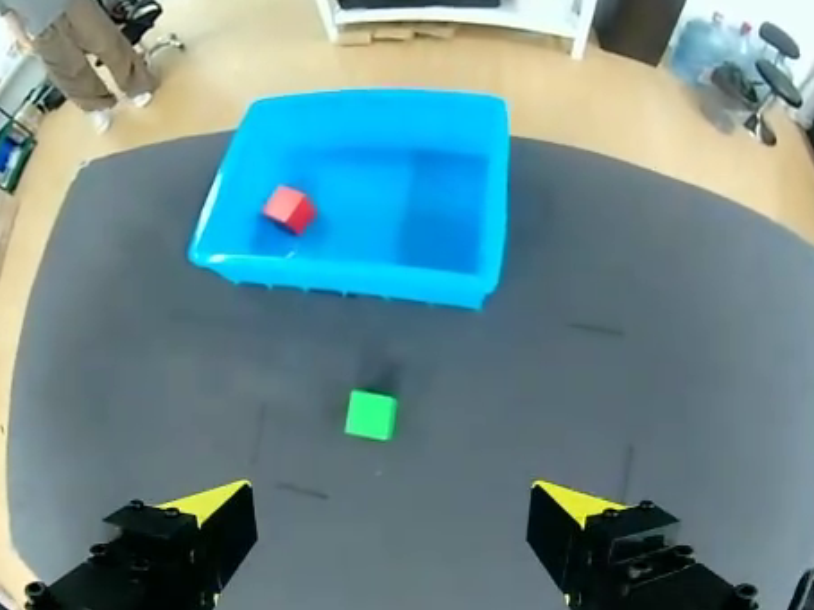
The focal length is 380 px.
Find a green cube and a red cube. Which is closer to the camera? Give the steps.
Green cube: at (372, 418), depth ≈ 25.7 cm
Red cube: at (291, 209), depth ≈ 28.6 cm
Depths: 25.7 < 28.6
Answer: green cube
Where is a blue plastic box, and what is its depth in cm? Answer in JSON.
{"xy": [402, 171], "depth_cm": 31.3}
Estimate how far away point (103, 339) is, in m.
0.326
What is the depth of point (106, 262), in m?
0.343
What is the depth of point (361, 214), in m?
0.312
